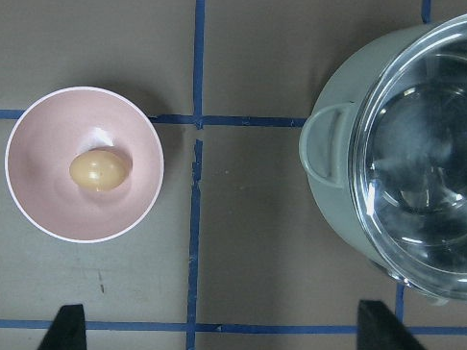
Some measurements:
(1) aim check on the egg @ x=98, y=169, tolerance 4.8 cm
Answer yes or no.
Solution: no
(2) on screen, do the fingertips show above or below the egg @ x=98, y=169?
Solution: below
